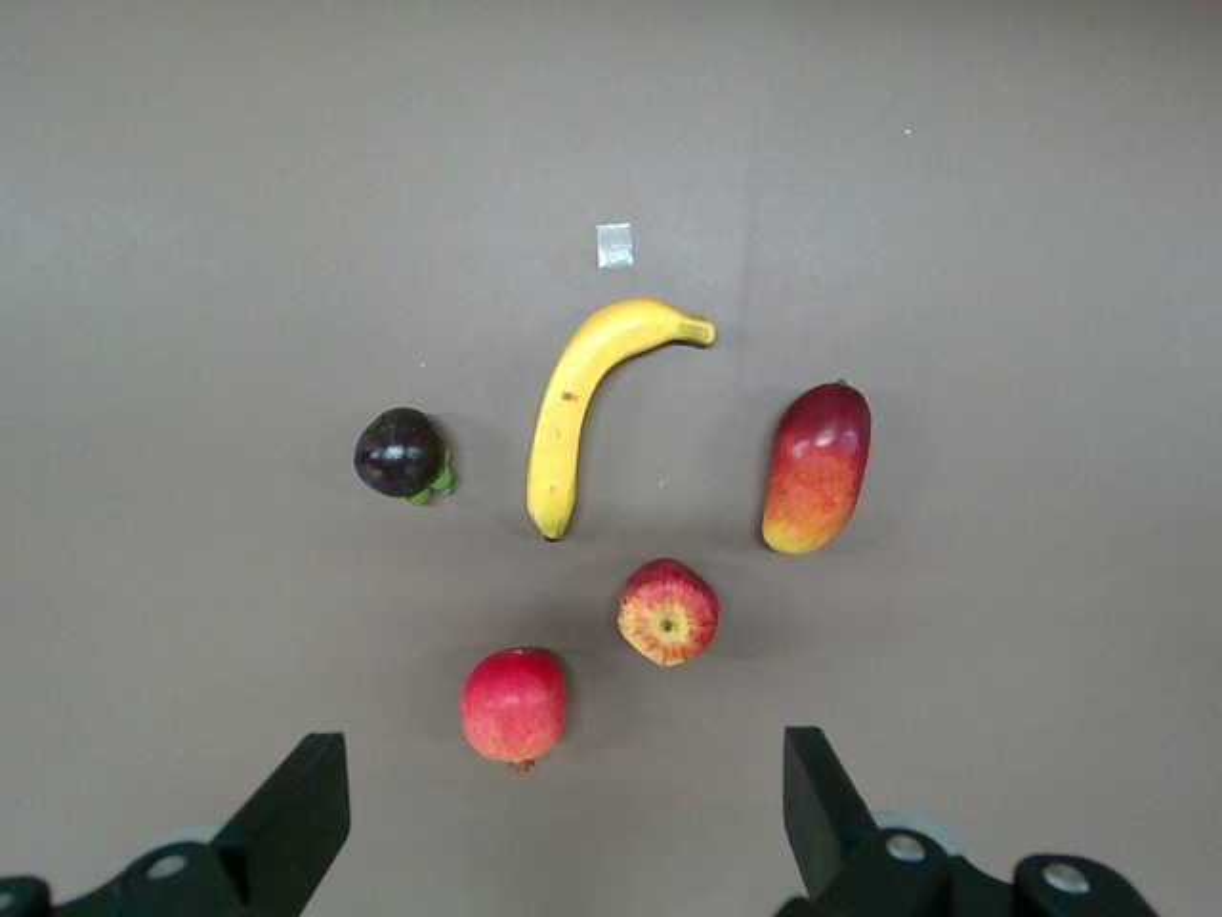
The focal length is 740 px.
- Were the photo printed and hung upside down on a wall, which of the apple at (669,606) or the banana would be seen nearer the floor?
- the banana
- With a gradient filter shading the lower part of the frame, which of the banana or the apple receives heavier shading?
- the apple
